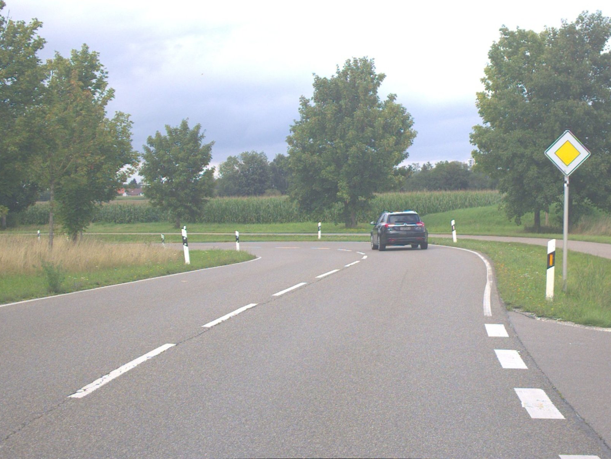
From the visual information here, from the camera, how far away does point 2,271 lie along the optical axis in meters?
27.8

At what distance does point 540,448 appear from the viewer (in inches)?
326

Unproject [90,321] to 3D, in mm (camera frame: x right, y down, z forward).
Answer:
(-2691, 1144, 16404)

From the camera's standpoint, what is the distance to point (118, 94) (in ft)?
158

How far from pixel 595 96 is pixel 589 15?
4.12 meters

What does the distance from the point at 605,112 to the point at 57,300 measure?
48.5 meters

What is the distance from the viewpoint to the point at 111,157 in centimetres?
4241

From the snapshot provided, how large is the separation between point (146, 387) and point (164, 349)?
8.91ft

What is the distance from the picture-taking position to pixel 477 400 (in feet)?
34.0

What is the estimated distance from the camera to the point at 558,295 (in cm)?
2069

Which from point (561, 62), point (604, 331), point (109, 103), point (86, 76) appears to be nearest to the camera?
point (604, 331)

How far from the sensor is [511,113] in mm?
68438

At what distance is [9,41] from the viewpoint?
33.6 m

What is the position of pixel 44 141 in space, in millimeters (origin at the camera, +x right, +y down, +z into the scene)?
(-6700, -2236, 33621)

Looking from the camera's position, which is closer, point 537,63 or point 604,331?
point 604,331

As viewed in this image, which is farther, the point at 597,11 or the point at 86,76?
the point at 597,11

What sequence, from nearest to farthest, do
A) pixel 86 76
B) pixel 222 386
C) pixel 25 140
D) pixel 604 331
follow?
pixel 222 386, pixel 604 331, pixel 25 140, pixel 86 76

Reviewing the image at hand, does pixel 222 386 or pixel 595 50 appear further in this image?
pixel 595 50

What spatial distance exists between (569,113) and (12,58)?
3641 cm

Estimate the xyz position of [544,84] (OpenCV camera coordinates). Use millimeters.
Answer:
(11988, -7220, 65490)

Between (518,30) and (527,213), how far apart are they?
31.7 ft

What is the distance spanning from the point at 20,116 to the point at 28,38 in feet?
6.80

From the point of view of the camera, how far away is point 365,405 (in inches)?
396
